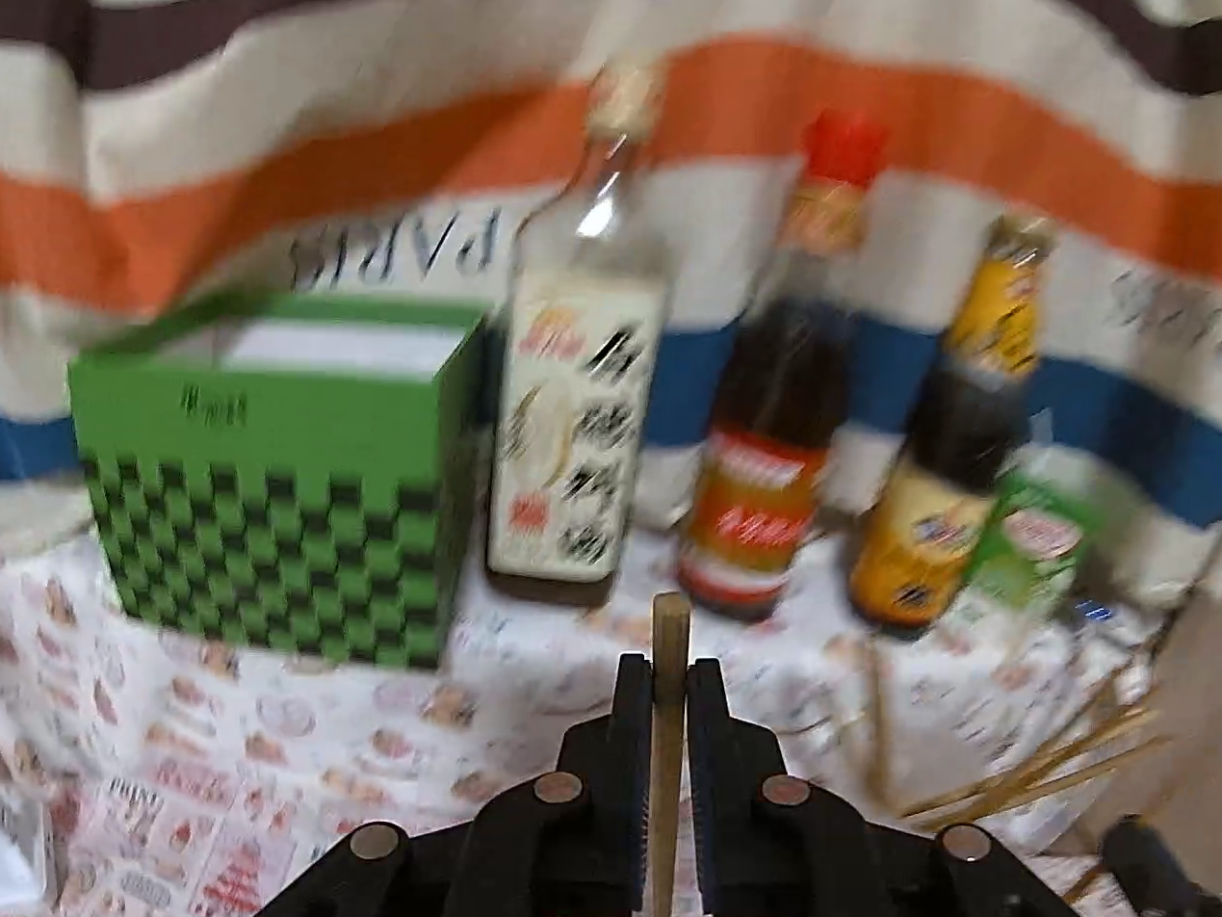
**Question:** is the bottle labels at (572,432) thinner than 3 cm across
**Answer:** no

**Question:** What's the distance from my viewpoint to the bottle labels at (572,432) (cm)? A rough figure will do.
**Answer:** 24

